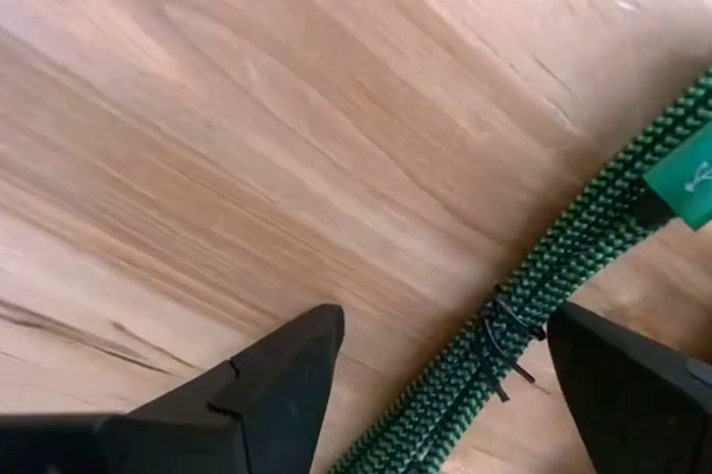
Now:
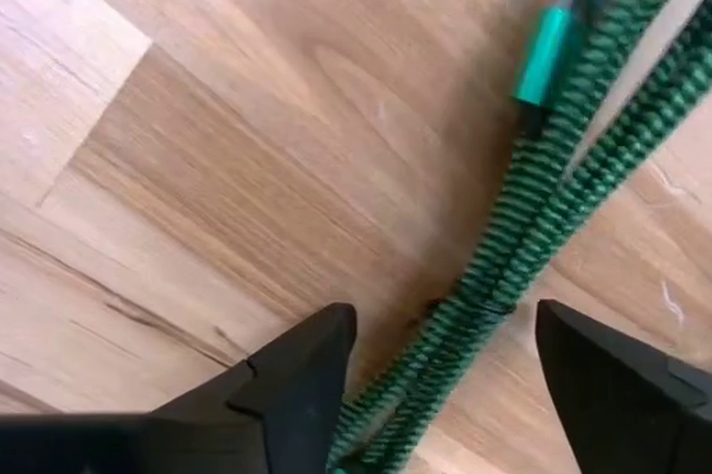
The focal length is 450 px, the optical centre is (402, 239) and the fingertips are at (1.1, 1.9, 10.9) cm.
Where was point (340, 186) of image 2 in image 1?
[220, 156]
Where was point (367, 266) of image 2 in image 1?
[267, 240]
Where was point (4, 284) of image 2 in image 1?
out of view
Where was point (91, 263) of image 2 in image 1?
out of view
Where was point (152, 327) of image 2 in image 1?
[40, 329]
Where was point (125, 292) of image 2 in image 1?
[1, 295]
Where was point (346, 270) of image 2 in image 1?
[246, 247]
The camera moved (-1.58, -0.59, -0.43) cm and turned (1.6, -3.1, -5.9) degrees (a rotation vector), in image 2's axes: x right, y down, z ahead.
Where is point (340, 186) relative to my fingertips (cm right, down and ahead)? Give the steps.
Same point in image 1: (220, 156)
Lens distortion: small
With the camera's turn undone = (220, 156) rotated by (-1.6, 3.1, 5.9) degrees = (257, 154)
Shift in x = 257 − 340 = -83 px
Pixels from centre = 257 − 402 = -145 px
Depth = (focal length × move right − pixels from centre × move ahead) ÷ shift = (450 × (-1.58) − (-145) × (-0.43)) ÷ (-83) = (-711 − 62.35) ÷ (-83) = -773.35 ÷ (-83) = 9.3 cm
Right of the camera = (x − centre x) × depth ÷ focal length = (340 − 402) × 9.3 ÷ 450 = -1.3 cm
Down from the camera = (y − centre y) × depth ÷ focal length = (186 − 239) × 9.3 ÷ 450 = -1.1 cm
From the fingertips = (right, down, depth) − fingertips = (-1.3, -1.1, 9.3) − (1.1, 1.9, 10.9) = (-2.4, -3.0, -1.6) cm
Between the fingers? no
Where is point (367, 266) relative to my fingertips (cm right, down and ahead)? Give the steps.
Same point in image 1: (267, 240)
Lens distortion: small
With the camera's turn undone = (267, 240) rotated by (-1.6, 3.1, 5.9) degrees = (293, 240)
Shift in x = 293 − 367 = -74 px
Pixels from centre = 293 − 402 = -109 px
Depth = (focal length × move right − pixels from centre × move ahead) ÷ shift = (450 × (-1.58) − (-109) × (-0.43)) ÷ (-74) = (-711 − 46.87) ÷ (-74) = -757.87 ÷ (-74) = 10.2 cm
Right of the camera = (x − centre x) × depth ÷ focal length = (367 − 402) × 10.2 ÷ 450 = -0.8 cm
Down from the camera = (y − centre y) × depth ÷ focal length = (266 − 239) × 10.2 ÷ 450 = 0.6 cm
From the fingertips = (right, down, depth) − fingertips = (-0.8, 0.6, 10.2) − (1.1, 1.9, 10.9) = (-1.9, -1.3, -0.7) cm
Between the fingers? maybe
